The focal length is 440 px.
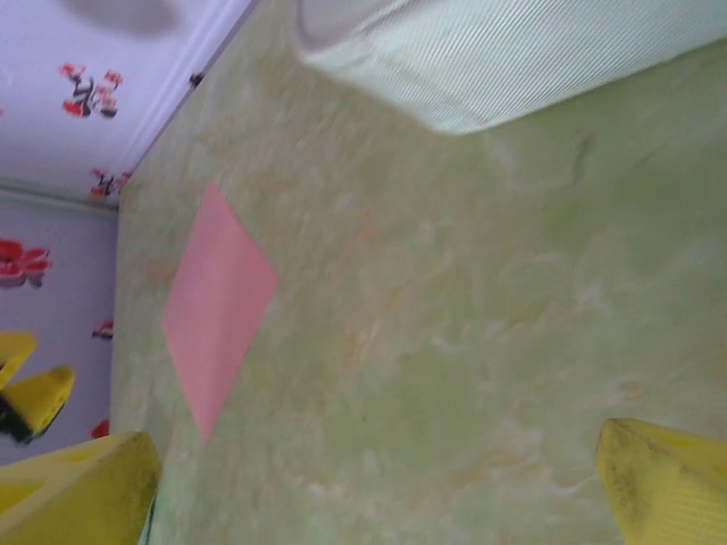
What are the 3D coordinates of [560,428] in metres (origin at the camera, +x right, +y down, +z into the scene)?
(0.081, 0.065, 0.184)

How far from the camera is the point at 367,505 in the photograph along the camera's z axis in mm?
260

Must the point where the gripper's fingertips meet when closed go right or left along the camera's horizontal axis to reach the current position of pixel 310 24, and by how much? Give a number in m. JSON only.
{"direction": "left", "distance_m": 0.026}

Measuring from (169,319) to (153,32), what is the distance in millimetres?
327

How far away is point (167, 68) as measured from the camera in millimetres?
540

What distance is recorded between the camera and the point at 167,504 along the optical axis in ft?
1.58

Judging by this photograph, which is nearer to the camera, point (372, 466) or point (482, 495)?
point (482, 495)

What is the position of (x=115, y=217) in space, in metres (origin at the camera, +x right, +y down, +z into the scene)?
(-0.486, -0.108, 0.850)

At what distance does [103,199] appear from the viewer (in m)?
0.83

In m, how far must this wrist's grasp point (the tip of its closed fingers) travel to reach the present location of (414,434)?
0.16

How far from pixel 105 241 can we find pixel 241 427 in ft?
2.04

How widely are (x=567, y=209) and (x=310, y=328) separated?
19.4cm

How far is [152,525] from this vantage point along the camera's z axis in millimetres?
503

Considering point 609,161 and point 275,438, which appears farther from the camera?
point 275,438

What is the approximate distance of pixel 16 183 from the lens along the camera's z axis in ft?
2.42

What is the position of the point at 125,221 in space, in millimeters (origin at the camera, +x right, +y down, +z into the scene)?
(-402, -85, 732)

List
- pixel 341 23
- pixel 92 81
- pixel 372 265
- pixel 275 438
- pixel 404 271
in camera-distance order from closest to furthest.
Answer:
pixel 341 23 < pixel 404 271 < pixel 372 265 < pixel 275 438 < pixel 92 81

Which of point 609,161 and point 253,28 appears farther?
point 253,28

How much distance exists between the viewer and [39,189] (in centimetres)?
76.0

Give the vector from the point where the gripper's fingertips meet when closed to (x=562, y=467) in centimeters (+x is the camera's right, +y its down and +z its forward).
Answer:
(7.9, 4.4, 8.9)

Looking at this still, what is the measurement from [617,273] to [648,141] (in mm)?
53

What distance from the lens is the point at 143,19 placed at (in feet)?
1.54

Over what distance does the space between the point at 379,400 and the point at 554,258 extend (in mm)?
130

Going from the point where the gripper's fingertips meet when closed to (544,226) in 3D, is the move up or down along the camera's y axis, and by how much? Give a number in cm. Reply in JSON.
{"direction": "up", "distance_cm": 5.8}

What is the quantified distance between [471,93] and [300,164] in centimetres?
18.7

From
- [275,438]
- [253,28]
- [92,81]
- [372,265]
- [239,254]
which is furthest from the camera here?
[92,81]

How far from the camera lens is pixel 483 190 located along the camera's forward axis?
0.735ft
